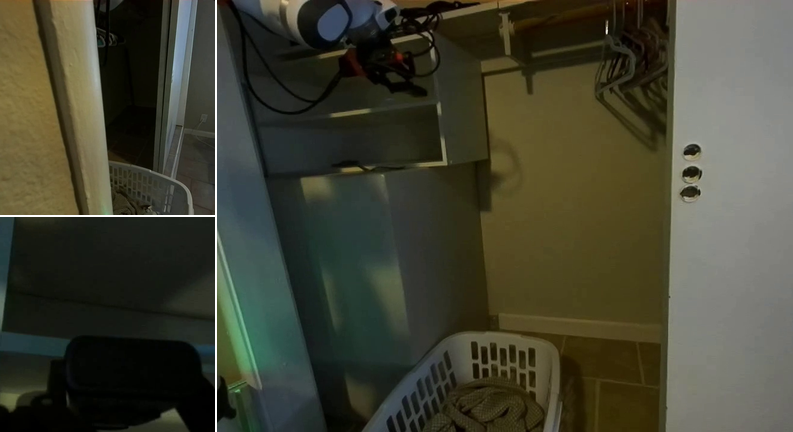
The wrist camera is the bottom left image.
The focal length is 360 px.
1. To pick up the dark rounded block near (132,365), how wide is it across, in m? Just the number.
0.022
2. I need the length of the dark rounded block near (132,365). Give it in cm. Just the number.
5.1
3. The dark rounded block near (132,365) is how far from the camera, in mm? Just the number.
130
